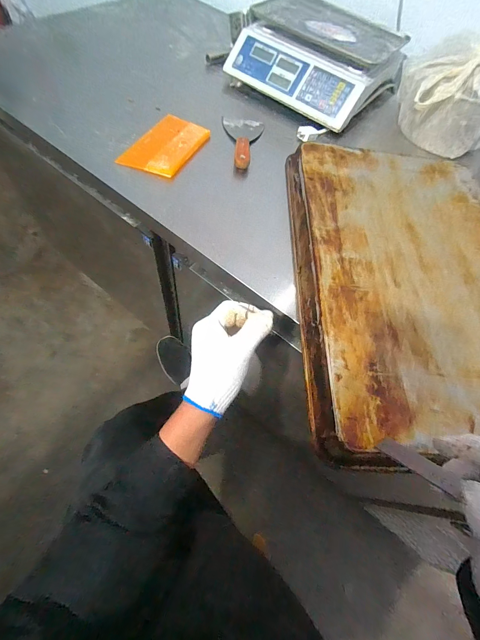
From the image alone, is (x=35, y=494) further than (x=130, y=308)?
No

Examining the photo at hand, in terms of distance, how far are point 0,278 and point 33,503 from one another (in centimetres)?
91.2

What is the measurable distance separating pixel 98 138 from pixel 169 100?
21.2 centimetres

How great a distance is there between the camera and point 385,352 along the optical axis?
37.3cm

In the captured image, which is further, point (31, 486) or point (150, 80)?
point (31, 486)

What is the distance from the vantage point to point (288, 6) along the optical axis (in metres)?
0.72

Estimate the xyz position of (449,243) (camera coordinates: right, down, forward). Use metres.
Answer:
(0.348, -0.127, 0.482)

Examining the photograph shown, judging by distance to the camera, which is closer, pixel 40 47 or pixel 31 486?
pixel 40 47

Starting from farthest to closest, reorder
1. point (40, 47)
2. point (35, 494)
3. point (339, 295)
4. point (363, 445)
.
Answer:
1. point (35, 494)
2. point (40, 47)
3. point (339, 295)
4. point (363, 445)

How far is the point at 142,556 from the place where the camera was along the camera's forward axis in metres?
0.38

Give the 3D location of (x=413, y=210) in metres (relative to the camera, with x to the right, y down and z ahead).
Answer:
(0.306, -0.192, 0.512)

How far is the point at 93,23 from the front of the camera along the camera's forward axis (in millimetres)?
775

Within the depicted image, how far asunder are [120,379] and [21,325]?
477 millimetres

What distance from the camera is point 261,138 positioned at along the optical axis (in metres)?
0.65

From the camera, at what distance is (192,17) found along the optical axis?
880 millimetres

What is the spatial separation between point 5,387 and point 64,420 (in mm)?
266

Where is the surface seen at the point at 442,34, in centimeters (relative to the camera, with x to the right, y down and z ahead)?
(50.9, -71.9, 73.1)

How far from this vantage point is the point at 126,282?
1308mm

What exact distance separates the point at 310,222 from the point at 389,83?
598mm

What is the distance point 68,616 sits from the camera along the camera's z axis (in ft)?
0.97

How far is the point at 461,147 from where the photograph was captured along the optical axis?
645 millimetres

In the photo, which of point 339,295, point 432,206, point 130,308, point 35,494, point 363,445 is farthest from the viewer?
point 130,308

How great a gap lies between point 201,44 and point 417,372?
3.329ft
